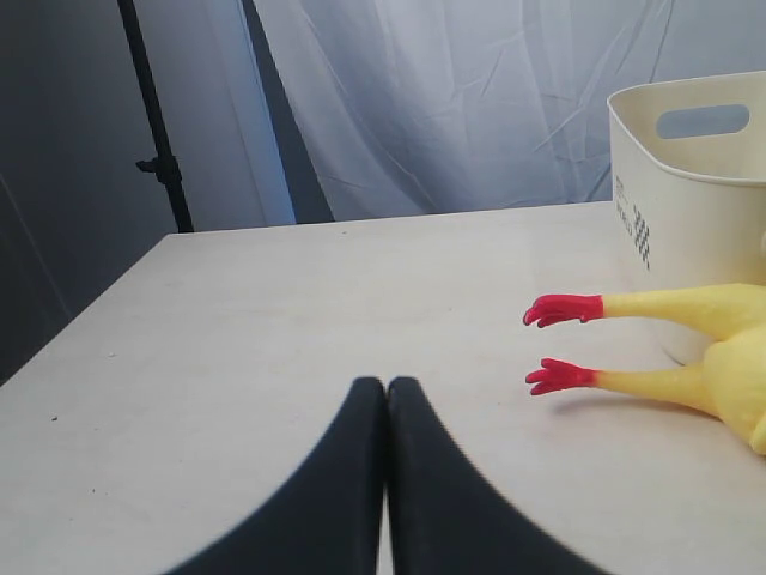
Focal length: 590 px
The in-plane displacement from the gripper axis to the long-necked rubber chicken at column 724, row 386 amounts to 7 inches right and 4 inches down.
